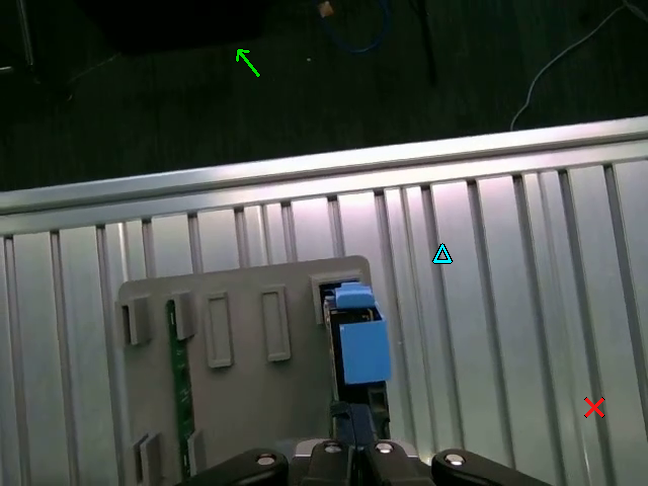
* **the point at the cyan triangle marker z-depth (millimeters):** 336
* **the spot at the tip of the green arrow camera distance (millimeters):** 1165
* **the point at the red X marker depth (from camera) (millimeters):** 331
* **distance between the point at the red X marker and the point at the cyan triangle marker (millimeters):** 181
